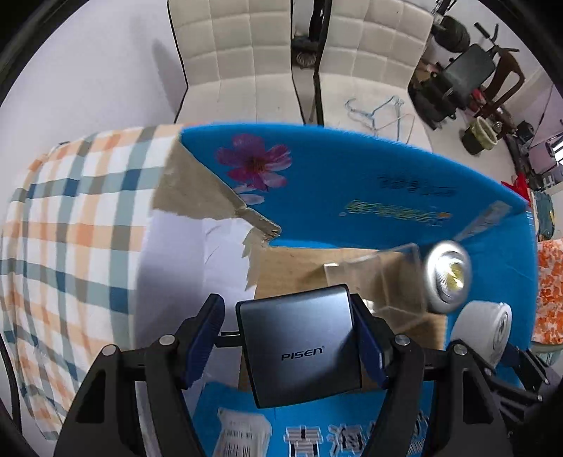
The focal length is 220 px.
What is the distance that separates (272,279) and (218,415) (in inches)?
5.68

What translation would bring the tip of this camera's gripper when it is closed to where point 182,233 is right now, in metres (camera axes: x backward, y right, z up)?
(-0.001, -0.066, 0.038)

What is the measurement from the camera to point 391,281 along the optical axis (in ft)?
0.617

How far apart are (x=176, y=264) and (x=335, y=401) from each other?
18.7 centimetres

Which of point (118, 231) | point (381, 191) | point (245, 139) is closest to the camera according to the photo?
point (245, 139)

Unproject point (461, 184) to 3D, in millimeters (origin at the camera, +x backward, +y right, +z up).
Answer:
(-137, 157, 48)

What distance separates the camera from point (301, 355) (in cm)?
8.8

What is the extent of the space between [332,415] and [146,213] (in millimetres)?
299

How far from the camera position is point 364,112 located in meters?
0.624

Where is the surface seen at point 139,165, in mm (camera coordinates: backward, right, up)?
(-238, -199, 101)

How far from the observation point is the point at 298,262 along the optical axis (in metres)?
0.216

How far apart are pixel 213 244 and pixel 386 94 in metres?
0.898

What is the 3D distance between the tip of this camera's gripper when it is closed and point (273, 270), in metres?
0.082

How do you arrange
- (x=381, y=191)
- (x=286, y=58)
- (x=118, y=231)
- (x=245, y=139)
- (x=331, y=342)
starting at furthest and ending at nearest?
(x=286, y=58), (x=118, y=231), (x=381, y=191), (x=245, y=139), (x=331, y=342)

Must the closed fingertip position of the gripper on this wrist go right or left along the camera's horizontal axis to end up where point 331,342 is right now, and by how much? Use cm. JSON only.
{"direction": "right", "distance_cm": 2.3}

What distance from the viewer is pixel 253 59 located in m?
0.591

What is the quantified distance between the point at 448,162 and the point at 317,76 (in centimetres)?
79.5

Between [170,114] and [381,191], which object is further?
[170,114]

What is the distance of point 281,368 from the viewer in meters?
0.086

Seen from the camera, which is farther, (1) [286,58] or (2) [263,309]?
(1) [286,58]

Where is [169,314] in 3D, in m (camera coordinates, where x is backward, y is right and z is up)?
(-0.120, -0.074, -0.049)

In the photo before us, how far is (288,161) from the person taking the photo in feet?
0.479

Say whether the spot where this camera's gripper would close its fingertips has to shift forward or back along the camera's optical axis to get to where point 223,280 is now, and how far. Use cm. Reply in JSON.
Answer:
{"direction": "forward", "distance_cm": 4.6}

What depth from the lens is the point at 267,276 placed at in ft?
0.690

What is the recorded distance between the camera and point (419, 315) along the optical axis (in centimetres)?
15.4

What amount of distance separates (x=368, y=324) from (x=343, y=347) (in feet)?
0.056

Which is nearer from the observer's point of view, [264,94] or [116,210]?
[116,210]
